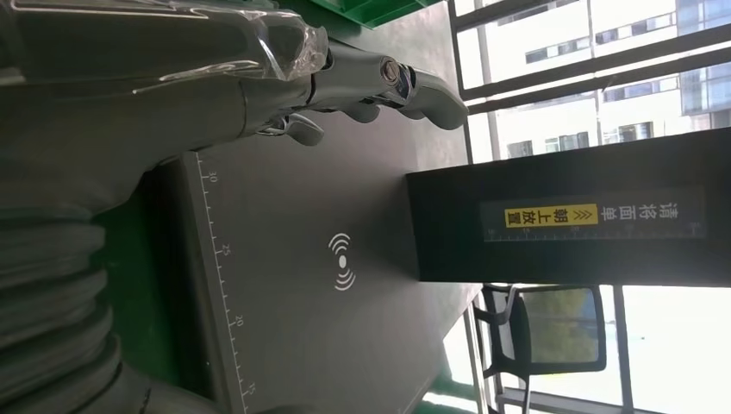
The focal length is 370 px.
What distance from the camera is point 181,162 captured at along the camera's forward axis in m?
0.212
